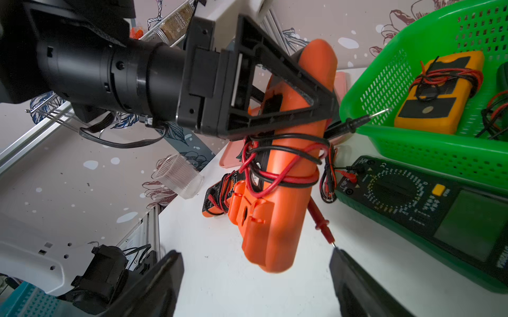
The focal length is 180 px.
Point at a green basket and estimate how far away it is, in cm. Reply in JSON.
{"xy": [459, 27], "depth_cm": 27.7}
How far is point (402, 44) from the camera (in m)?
0.301
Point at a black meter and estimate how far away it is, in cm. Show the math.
Location: (450, 217)
Endpoints: (418, 246), (457, 181)
Span in pixels = sqrt((457 - 418)**2 + (246 - 181)**2) = 76 px
Real span ~ 8.1 cm
Depth = focal length * real span / span in pixels = 180 * 8.1 / 76 = 19.2 cm
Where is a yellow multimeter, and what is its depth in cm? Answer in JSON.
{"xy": [432, 116], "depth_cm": 24.5}
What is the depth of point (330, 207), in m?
0.285
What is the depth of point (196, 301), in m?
0.310
